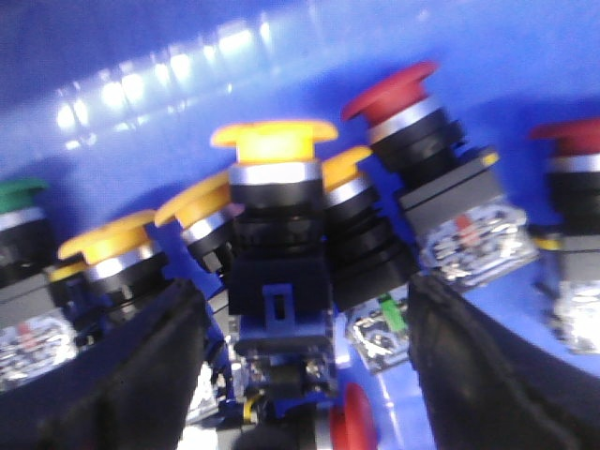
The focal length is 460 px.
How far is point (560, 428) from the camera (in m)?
0.062
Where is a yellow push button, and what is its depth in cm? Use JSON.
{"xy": [201, 201], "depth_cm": 16.5}
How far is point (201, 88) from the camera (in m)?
0.195
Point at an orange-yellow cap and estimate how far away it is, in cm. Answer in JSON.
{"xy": [277, 141], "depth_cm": 13.1}
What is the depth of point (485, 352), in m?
0.081
